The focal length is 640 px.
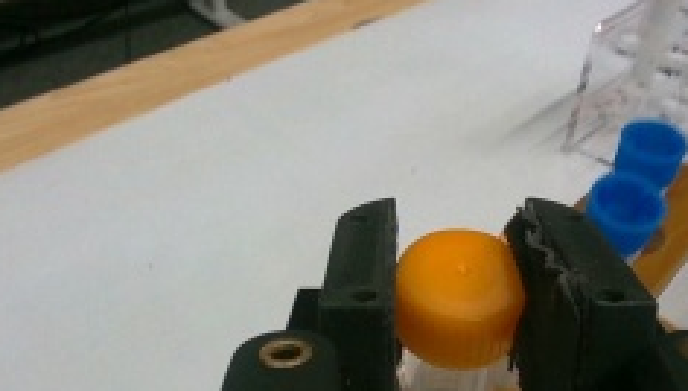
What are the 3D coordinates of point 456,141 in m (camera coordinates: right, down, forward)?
(0.065, -0.031, 0.363)

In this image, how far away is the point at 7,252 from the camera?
0.987 ft

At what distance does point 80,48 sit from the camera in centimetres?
177.7

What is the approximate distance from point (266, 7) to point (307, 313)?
6.441ft

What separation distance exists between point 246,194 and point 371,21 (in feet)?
0.823

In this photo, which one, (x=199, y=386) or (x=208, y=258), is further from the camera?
(x=208, y=258)

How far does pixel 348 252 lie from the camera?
8.6 cm

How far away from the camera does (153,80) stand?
459mm

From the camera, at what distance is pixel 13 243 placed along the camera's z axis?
1.001 feet

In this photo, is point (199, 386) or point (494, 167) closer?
point (199, 386)

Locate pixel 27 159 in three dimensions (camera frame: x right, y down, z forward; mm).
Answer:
(-185, -21, 391)

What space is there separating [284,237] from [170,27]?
66.50 inches

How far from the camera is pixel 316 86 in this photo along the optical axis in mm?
412

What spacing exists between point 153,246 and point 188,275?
0.089 ft

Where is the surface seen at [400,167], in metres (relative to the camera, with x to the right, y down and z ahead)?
(0.032, -0.015, 0.345)

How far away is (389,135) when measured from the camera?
1.211ft

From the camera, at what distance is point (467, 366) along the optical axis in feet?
0.275

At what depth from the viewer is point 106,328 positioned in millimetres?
265

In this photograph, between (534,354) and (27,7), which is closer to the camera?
(534,354)

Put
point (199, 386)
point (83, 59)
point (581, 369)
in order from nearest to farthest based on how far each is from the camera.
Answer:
point (581, 369), point (199, 386), point (83, 59)

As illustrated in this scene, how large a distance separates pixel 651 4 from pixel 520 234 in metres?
0.277

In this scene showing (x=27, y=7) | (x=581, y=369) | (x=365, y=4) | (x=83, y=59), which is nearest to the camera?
(x=581, y=369)

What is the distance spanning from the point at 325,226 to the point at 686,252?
0.174 m
